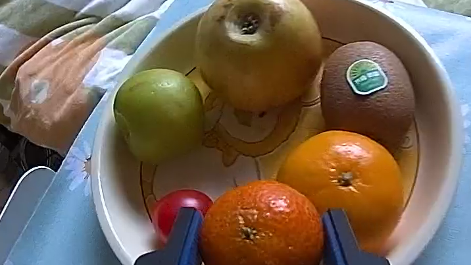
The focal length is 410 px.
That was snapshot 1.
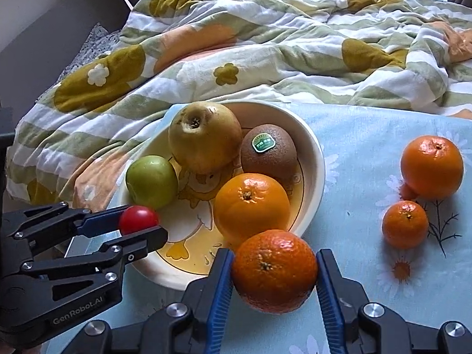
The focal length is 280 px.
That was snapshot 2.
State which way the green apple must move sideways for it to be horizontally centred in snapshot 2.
Right.
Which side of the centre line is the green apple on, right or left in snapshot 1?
Left.
